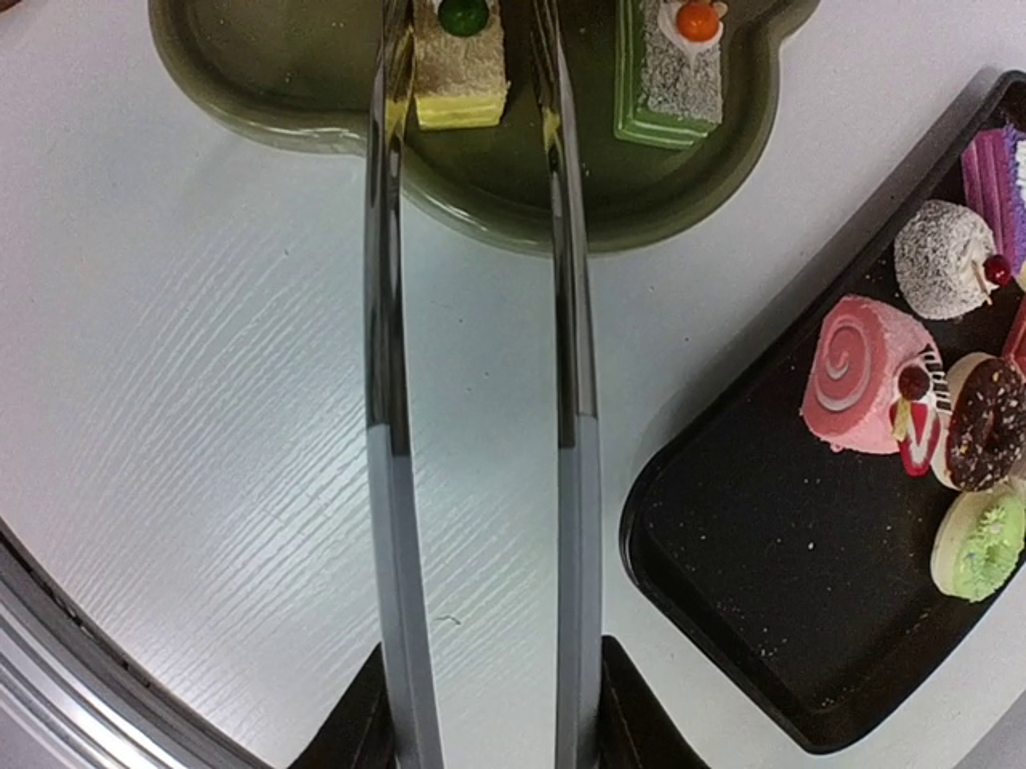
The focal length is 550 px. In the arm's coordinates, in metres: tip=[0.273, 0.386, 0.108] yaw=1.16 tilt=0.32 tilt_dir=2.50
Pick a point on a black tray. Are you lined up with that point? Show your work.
Black tray: pixel (781, 548)
Going straight down, the gripper lands at: (475, 483)
Error right in the image ≈ 0.134 m
Error up in the image ≈ -0.041 m
Image right, in the arm's axes = (cos(yaw), sin(yaw)) = (cos(1.16), sin(1.16)) = (0.399, 0.917)
Image up, in the arm's axes = (-sin(yaw), cos(yaw)) = (-0.917, 0.399)
Move = error right × image right + error up × image up = 0.134 × (0.399, 0.917) + (-0.041) × (-0.917, 0.399) = (0.091, 0.107) m
Target = tip + move = (0.273, 0.386) + (0.091, 0.107) = (0.364, 0.493) m
Distance to move = √(0.091² + 0.107²) = 0.140 m
Lined up (within 0.02 m)? 0.140 ≥ 0.02, so no
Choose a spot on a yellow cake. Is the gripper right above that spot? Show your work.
Yellow cake: pixel (460, 87)
Going straight down, the gripper lands at: (475, 483)
Error right in the image ≈ -0.003 m
Error up in the image ≈ 0.131 m
Image right, in the arm's axes = (cos(yaw), sin(yaw)) = (cos(1.16), sin(1.16)) = (0.399, 0.917)
Image up, in the arm's axes = (-sin(yaw), cos(yaw)) = (-0.917, 0.399)
Move = error right × image right + error up × image up = -0.003 × (0.399, 0.917) + 0.131 × (-0.917, 0.399) = (-0.121, 0.050) m
Target = tip + move = (0.273, 0.386) + (-0.121, 0.050) = (0.152, 0.436) m
Distance to move = √((-0.121)² + 0.050²) = 0.131 m
Lined up (within 0.02 m)? 0.131 ≥ 0.02, so no
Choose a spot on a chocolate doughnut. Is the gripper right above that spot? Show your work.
Chocolate doughnut: pixel (970, 457)
Going straight down, the gripper lands at: (475, 483)
Error right in the image ≈ 0.222 m
Error up in the image ≈ 0.002 m
Image right, in the arm's axes = (cos(yaw), sin(yaw)) = (cos(1.16), sin(1.16)) = (0.399, 0.917)
Image up, in the arm's axes = (-sin(yaw), cos(yaw)) = (-0.917, 0.399)
Move = error right × image right + error up × image up = 0.222 × (0.399, 0.917) + 0.002 × (-0.917, 0.399) = (0.087, 0.204) m
Target = tip + move = (0.273, 0.386) + (0.087, 0.204) = (0.360, 0.590) m
Distance to move = √(0.087² + 0.204²) = 0.222 m
Lined up (within 0.02 m)? 0.222 ≥ 0.02, so no
